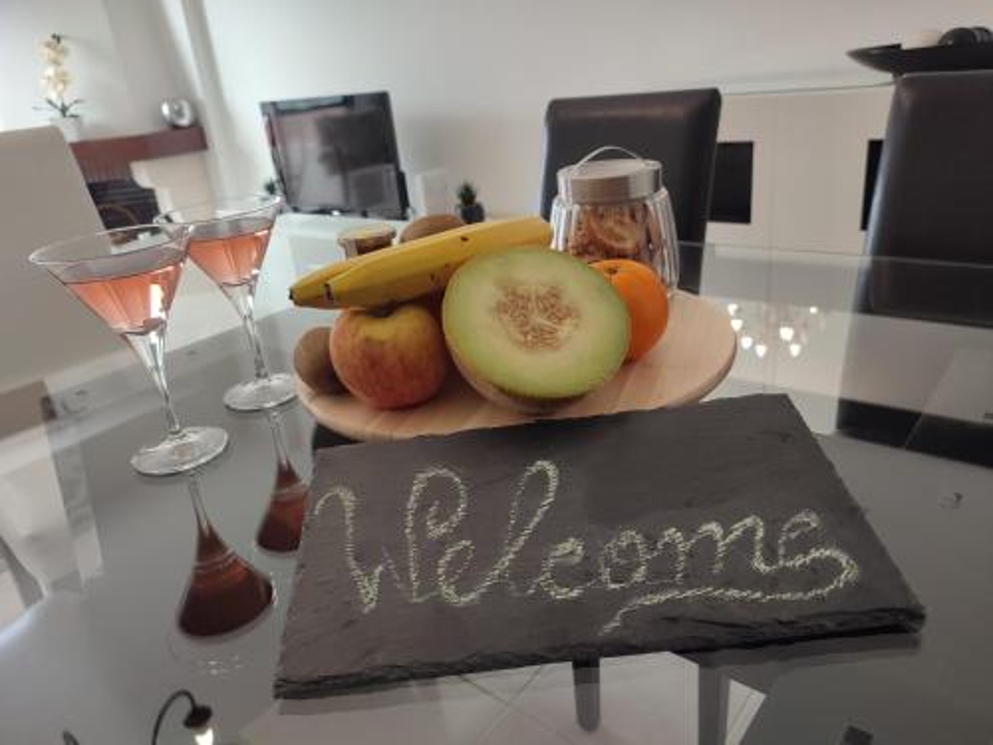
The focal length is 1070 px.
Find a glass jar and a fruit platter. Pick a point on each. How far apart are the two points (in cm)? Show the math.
Glass jar: pixel (616, 213), depth ≈ 86.2 cm
Fruit platter: pixel (497, 336), depth ≈ 69.7 cm
Gap in the image plane ≈ 14.2 cm
Depth gap = 86.2 - 69.7 = 16.5 cm
Distance = √(gap in the image plane² + depth gap²) = √(14.2² + 16.5²) = 21.8 cm
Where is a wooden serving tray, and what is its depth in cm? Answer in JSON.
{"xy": [626, 392], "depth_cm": 74.3}
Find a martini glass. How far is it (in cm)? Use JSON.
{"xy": [138, 318], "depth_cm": 76.9}
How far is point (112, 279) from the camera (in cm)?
73.3
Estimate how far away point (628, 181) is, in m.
0.84
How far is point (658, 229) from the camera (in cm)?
87.8
